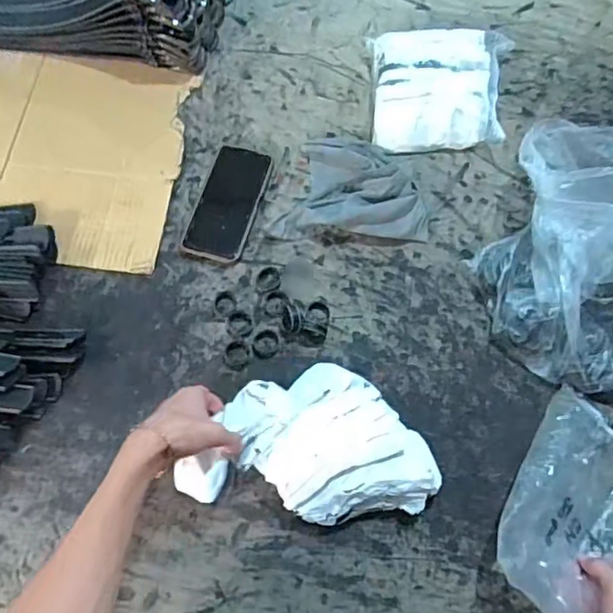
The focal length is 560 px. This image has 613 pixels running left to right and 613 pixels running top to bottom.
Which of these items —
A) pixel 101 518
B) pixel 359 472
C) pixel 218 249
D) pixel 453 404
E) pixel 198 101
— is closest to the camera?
pixel 101 518

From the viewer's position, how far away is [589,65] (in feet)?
2.597

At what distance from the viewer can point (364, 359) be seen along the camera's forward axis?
671mm

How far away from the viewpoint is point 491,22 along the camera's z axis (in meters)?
0.828

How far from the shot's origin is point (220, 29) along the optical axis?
842 mm

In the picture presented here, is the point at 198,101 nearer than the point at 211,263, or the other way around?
the point at 211,263

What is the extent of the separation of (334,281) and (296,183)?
149mm

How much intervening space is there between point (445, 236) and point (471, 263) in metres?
0.055

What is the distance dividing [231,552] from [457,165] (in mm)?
556

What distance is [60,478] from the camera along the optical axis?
630 mm

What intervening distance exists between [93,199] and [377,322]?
0.414 metres

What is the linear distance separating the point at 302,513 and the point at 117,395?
25.5cm

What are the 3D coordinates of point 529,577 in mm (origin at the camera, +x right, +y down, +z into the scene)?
(212, 257, 532)

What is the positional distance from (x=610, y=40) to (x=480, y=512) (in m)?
0.689

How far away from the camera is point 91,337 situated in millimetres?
678

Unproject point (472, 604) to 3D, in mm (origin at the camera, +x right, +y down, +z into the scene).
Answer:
(171, 307, 577)

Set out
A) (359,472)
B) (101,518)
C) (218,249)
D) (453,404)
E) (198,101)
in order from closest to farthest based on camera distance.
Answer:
(101,518) < (359,472) < (453,404) < (218,249) < (198,101)

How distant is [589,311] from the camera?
64.3 centimetres

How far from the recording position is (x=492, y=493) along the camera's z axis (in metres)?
0.611

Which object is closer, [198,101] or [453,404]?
[453,404]

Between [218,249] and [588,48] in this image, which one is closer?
[218,249]

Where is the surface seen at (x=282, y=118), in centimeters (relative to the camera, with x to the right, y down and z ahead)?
(-3.3, -26.4, 78.7)

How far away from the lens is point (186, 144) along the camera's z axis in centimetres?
77.5
